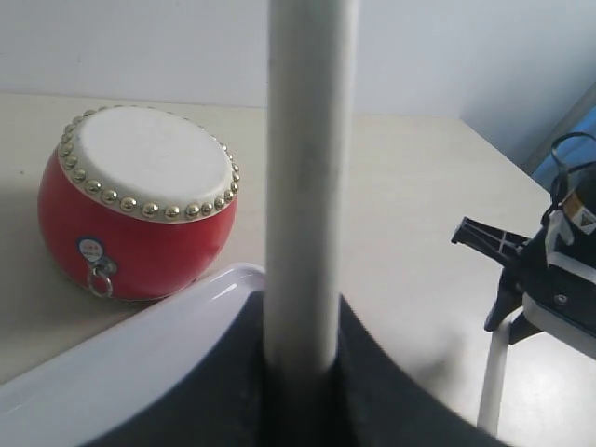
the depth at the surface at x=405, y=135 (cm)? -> Roughly 88.0 cm from the viewpoint.
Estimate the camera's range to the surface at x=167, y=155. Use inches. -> Estimated at 13.6 in.
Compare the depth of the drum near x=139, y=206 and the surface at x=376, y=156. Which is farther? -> The farther one is the surface at x=376, y=156.
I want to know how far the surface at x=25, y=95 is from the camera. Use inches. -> 20.6 in or so.
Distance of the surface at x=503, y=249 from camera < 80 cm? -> Yes
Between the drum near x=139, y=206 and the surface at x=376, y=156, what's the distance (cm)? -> It comes to 51.6 cm.
